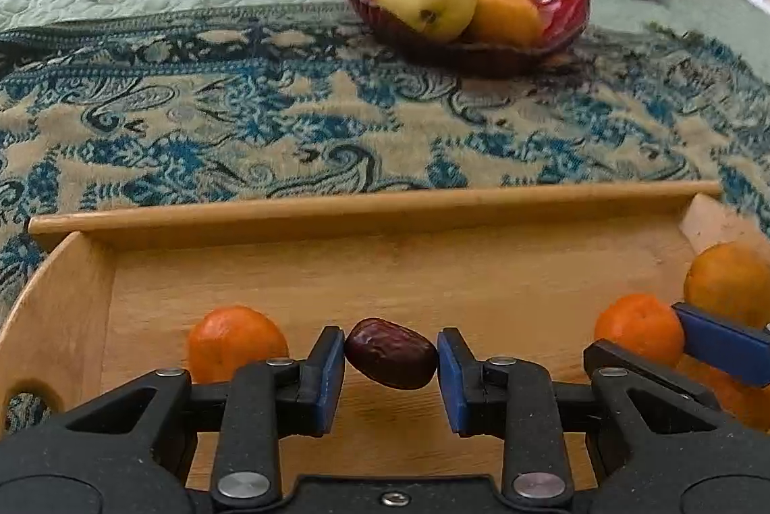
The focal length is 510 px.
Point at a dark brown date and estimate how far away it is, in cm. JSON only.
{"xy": [391, 363], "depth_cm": 14.1}
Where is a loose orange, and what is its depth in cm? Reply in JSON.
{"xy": [235, 342], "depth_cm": 15.0}
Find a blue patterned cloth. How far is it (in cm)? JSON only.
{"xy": [195, 130], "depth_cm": 27.2}
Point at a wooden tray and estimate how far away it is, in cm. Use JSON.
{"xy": [370, 214], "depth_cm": 21.7}
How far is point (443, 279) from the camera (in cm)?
21.5
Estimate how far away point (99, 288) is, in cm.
18.2
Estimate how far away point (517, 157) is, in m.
0.299
